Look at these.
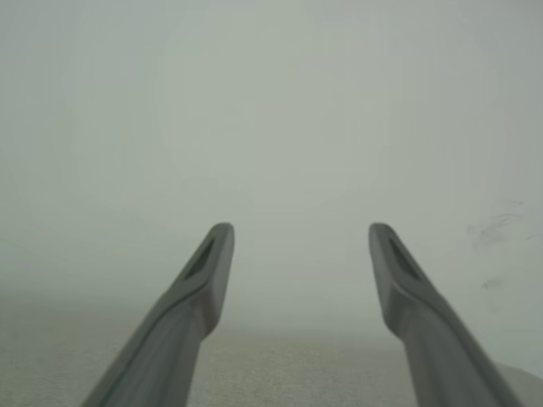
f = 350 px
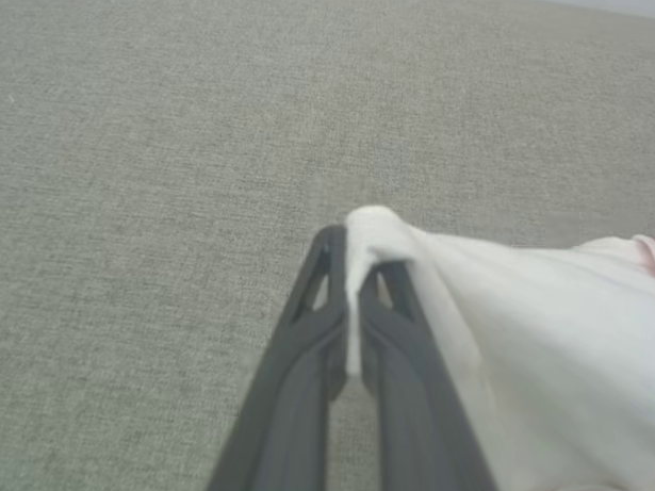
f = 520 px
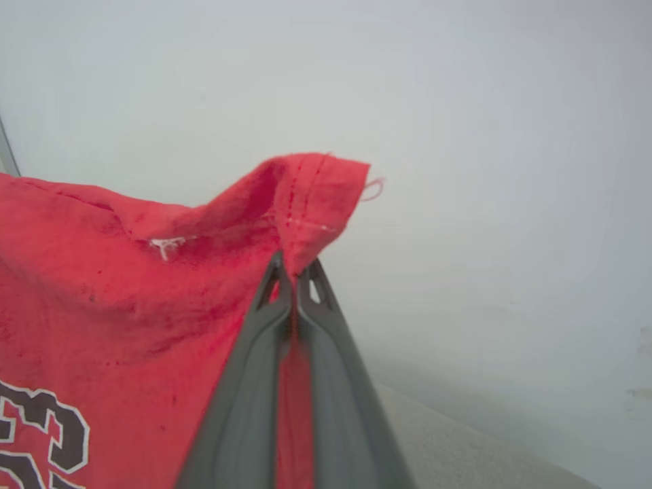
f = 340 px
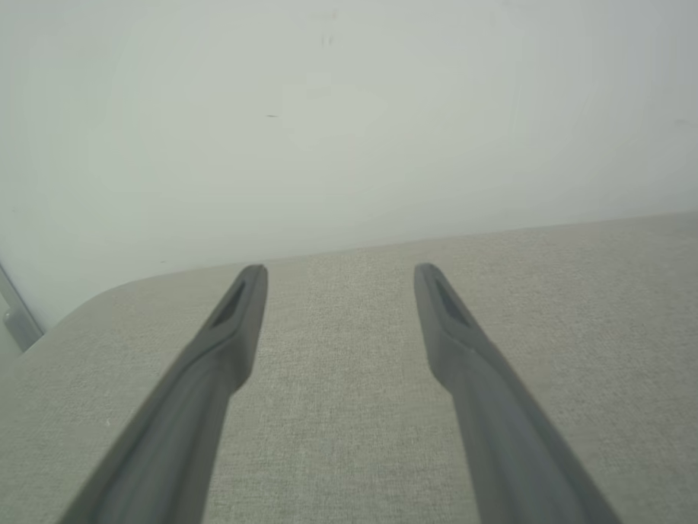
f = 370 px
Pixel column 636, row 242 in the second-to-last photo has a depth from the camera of 406 millimeters.
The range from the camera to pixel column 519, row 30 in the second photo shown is 350 millimeters.
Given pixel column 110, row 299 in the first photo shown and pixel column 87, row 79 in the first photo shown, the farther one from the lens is pixel column 110, row 299 in the first photo shown.
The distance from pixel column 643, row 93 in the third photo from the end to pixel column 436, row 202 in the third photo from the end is 179 millimeters.
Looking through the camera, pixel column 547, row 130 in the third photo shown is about 391 millimeters away.
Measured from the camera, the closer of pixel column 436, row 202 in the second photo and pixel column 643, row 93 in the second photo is pixel column 436, row 202 in the second photo.
